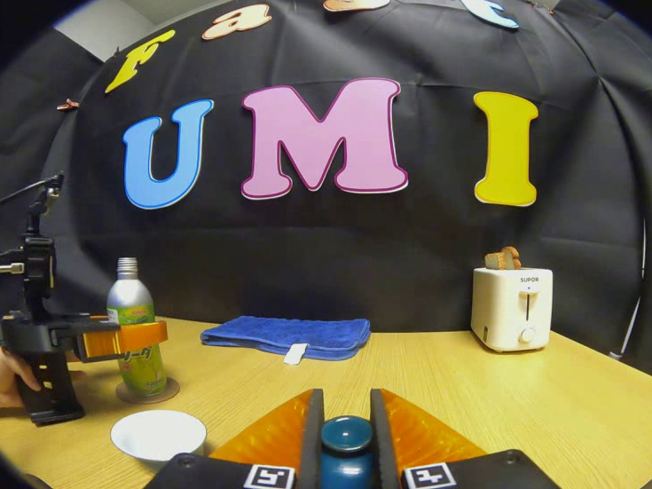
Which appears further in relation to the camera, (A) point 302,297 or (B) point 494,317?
(A) point 302,297

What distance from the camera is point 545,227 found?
514 millimetres

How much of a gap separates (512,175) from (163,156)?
2.809 feet

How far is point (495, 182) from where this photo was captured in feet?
1.746

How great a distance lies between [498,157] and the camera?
51.8 cm

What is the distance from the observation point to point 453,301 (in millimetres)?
603

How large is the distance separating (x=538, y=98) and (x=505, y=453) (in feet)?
2.549

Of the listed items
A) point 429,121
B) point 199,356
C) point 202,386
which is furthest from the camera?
point 429,121

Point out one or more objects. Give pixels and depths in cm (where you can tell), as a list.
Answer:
- white toaster (511, 306): 40.0 cm
- wooden table (530, 413): 20.2 cm
- dark teal teacup lid (346, 453): 8.4 cm
- bottle (129, 314): 27.7 cm
- folded blue towel (291, 335): 57.8 cm
- white teacup (158, 435)

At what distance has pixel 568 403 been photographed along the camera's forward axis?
0.627 ft

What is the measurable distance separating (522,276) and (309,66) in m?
0.696

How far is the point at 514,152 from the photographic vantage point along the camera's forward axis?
19.82 inches

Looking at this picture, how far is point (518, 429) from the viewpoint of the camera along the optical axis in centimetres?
17.9

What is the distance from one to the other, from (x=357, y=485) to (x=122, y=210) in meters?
0.904

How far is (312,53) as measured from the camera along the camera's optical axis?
22.34 inches

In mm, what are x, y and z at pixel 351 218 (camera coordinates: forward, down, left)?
(615, -64, -55)

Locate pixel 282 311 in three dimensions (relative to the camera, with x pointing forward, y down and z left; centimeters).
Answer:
(68.4, 18.6, 11.0)

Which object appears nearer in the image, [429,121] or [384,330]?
[429,121]
